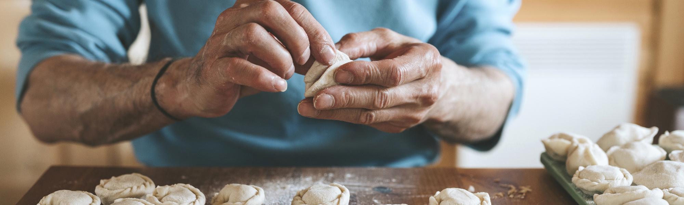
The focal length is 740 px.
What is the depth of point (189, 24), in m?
0.907
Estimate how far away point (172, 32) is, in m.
0.920
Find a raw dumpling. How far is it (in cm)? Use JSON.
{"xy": [600, 178], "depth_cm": 70.3}
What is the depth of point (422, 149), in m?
0.993
